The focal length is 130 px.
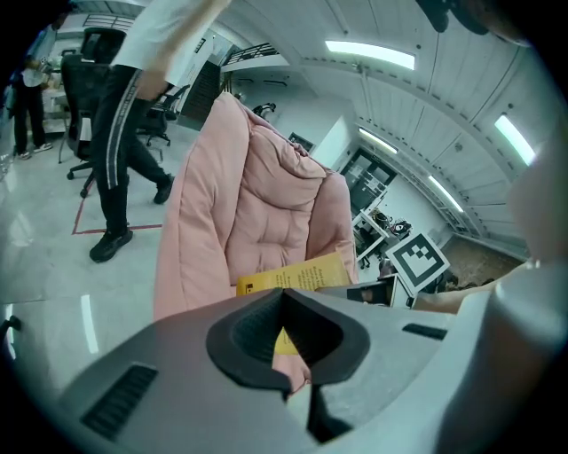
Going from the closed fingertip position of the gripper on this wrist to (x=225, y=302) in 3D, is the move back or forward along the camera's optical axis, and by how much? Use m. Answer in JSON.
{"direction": "back", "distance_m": 0.032}

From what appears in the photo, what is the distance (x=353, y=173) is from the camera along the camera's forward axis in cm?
450.0

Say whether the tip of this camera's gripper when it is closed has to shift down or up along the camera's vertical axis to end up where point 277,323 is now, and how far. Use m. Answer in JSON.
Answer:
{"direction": "down", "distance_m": 0.028}

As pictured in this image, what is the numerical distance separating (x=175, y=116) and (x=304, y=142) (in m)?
3.037

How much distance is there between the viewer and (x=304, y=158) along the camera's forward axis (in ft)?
1.593

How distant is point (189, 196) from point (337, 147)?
4.539 meters

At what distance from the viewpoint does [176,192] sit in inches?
6.90

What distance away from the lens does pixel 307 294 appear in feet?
0.307

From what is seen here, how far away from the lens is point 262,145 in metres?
0.356

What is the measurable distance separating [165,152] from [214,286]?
7.428 ft

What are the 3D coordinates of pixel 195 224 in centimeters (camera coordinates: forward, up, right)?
(19.4, -0.1, -13.7)

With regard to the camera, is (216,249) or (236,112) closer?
(216,249)

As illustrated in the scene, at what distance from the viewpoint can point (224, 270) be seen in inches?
9.48

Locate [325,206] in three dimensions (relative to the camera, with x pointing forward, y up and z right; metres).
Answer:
(0.567, 0.079, 0.192)

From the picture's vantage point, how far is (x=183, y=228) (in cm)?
17.5

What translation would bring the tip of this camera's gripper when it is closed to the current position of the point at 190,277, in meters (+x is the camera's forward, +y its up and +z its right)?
(0.053, -0.024, -0.138)

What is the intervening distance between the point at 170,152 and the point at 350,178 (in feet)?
17.317

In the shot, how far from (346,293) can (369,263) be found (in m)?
2.782

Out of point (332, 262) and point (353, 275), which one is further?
point (353, 275)

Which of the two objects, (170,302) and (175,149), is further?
(175,149)

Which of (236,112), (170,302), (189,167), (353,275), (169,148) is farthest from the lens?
(169,148)

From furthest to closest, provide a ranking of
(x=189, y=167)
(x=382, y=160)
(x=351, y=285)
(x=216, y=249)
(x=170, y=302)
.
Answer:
(x=382, y=160) → (x=216, y=249) → (x=189, y=167) → (x=351, y=285) → (x=170, y=302)

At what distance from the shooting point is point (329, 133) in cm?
300.6

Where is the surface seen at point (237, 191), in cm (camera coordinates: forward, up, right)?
(33.8, 8.5, -11.5)

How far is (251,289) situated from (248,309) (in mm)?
219

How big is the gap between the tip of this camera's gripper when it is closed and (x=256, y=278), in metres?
0.184

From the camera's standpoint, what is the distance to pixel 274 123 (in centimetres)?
363.1
